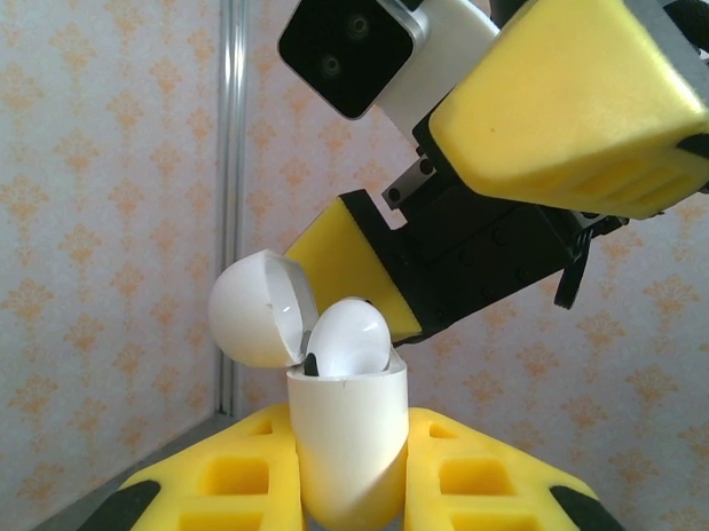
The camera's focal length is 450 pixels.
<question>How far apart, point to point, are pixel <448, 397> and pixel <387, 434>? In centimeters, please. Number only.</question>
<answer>68.7</answer>
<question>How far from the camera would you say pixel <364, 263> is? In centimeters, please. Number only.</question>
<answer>15.5</answer>
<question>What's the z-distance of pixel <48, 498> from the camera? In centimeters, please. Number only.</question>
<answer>59.4</answer>
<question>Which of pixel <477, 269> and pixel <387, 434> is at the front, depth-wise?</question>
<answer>pixel <387, 434></answer>
